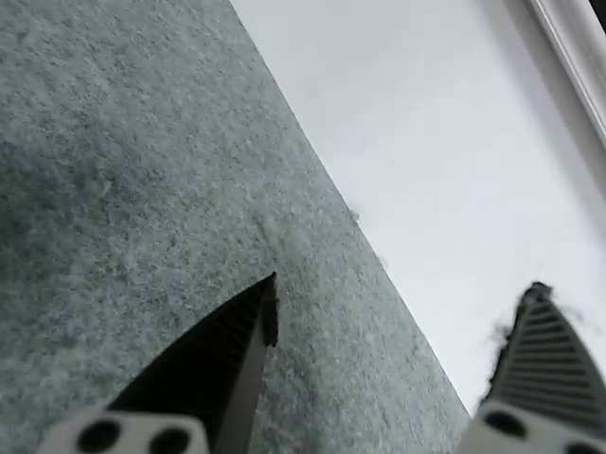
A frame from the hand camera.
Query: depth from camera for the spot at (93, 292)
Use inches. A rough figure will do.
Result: Roughly 7 in.
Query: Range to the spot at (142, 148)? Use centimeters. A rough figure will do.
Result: I'd say 25 cm.
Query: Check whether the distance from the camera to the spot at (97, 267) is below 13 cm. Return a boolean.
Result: false
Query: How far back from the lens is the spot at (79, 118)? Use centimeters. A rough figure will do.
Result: Estimated at 22 cm.
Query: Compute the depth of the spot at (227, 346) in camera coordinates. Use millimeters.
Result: Maybe 99 mm.
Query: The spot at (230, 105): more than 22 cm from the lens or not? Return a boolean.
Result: true
